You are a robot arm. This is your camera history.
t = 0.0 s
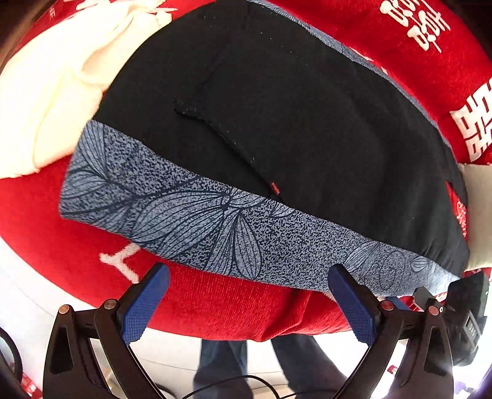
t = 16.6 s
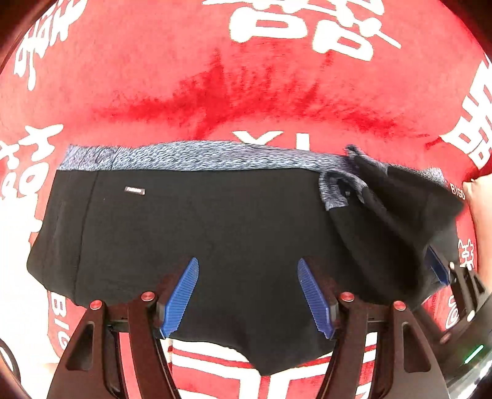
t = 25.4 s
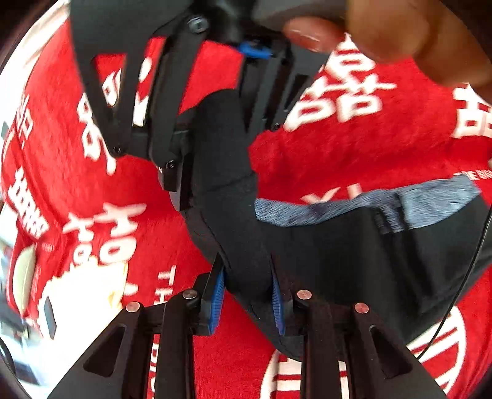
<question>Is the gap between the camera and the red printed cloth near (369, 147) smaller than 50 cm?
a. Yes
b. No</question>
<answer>a.</answer>
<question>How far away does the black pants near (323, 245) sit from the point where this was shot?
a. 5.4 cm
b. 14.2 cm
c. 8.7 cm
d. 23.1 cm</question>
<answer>d.</answer>
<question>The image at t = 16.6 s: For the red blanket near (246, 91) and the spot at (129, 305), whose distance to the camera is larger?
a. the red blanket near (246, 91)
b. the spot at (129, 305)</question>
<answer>a.</answer>
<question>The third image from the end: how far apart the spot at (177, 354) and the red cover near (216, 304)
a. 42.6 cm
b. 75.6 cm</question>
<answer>b.</answer>
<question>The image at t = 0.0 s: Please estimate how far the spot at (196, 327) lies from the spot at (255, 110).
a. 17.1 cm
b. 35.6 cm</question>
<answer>a.</answer>
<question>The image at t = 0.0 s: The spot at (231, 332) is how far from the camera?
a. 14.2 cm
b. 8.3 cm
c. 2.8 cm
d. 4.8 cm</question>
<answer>a.</answer>
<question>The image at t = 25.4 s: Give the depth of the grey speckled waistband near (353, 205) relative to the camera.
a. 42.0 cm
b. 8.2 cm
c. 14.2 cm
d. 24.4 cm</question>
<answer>d.</answer>
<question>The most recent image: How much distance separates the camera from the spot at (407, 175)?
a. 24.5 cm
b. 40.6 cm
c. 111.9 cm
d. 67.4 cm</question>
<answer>a.</answer>
